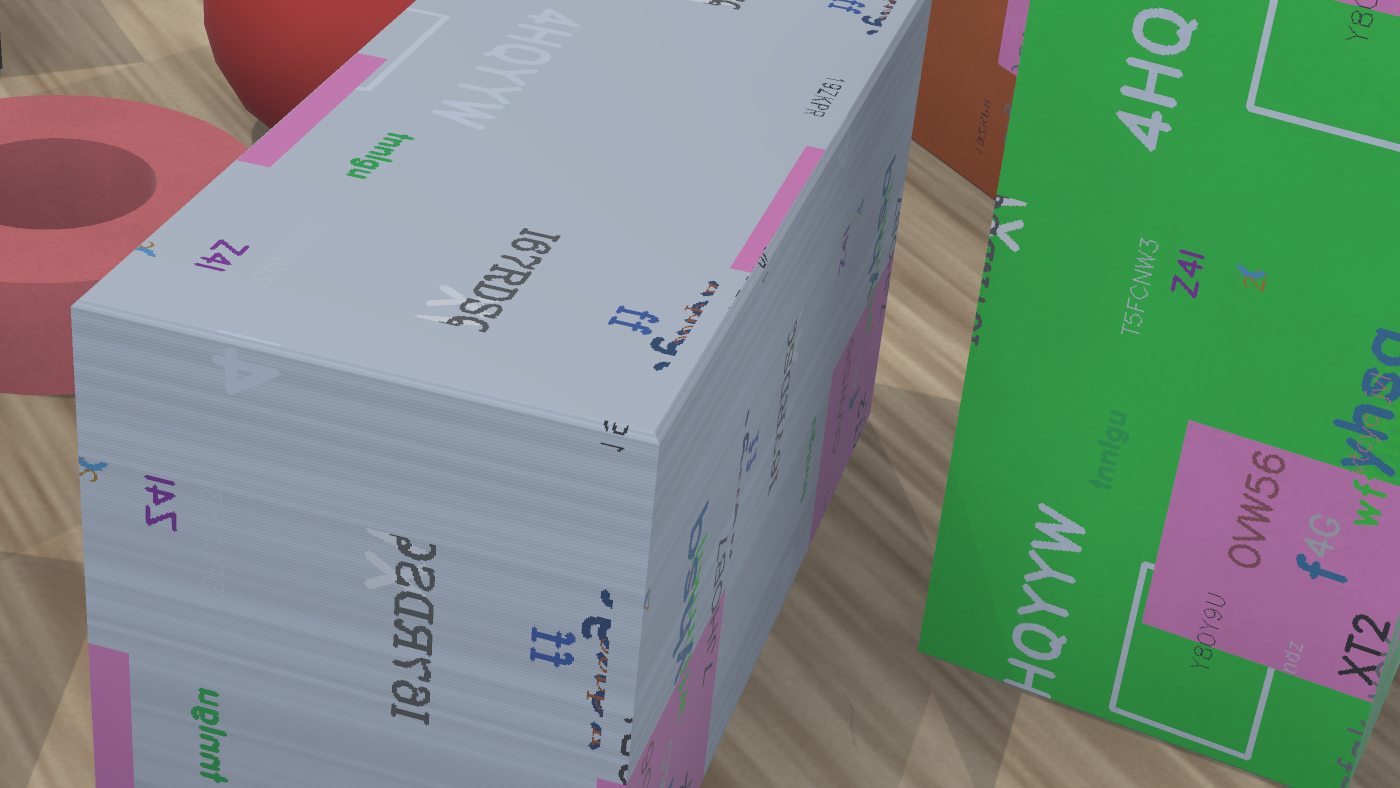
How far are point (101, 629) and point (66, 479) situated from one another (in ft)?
0.280

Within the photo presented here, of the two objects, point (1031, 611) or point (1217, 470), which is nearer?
point (1217, 470)

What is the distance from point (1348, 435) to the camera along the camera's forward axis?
10.90 inches

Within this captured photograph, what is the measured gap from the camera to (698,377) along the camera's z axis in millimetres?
235

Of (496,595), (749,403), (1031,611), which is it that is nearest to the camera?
(496,595)

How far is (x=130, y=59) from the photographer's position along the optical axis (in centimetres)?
46.0

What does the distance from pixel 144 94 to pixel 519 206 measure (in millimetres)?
207

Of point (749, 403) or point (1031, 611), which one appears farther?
point (1031, 611)

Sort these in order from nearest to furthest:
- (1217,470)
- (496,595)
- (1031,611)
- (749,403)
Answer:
(496,595)
(749,403)
(1217,470)
(1031,611)

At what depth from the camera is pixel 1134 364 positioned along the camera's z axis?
286 mm

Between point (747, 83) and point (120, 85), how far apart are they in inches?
7.60

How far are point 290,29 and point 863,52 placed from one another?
0.419 ft

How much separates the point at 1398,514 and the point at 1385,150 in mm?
45

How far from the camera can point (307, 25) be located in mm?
396

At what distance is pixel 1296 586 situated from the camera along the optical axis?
0.947 ft

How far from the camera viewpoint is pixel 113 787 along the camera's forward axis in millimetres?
268

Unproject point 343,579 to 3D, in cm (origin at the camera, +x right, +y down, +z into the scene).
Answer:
(-3.6, 1.9, 24.3)

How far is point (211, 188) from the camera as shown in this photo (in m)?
0.259

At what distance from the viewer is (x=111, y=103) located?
0.399 metres

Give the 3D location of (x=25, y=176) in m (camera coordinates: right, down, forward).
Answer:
(-0.110, -0.035, 0.387)

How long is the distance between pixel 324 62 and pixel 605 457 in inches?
7.49

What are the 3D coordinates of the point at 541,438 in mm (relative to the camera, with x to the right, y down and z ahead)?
(-15, 4, 228)

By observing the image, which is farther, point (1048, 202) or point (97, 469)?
point (1048, 202)
